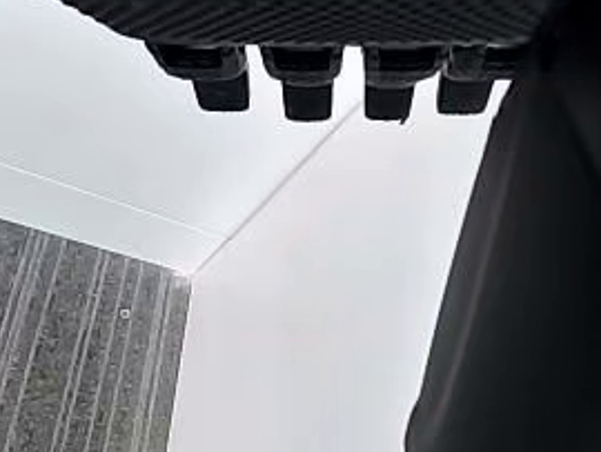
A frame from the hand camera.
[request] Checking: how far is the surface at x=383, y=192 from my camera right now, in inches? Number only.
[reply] 17.5
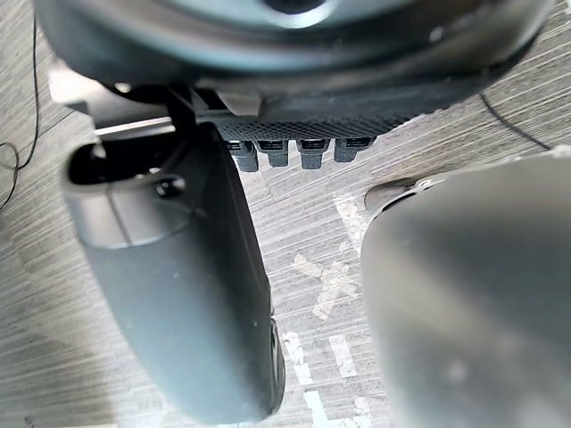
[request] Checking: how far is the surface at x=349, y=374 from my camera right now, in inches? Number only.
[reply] 28.6
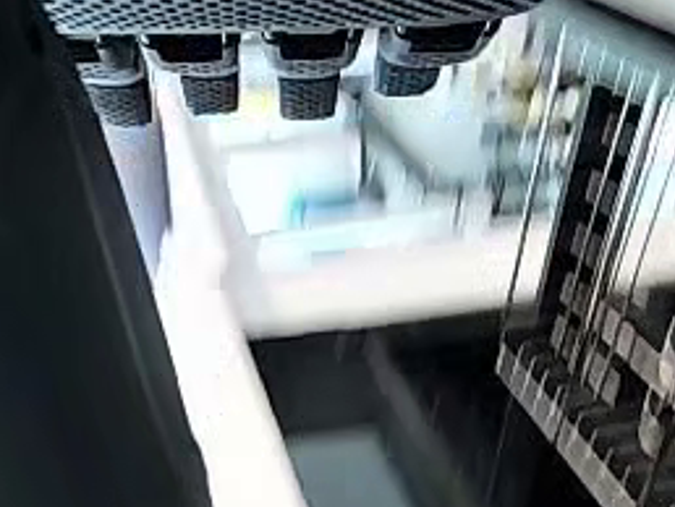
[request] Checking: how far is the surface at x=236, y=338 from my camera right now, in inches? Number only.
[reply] 26.2
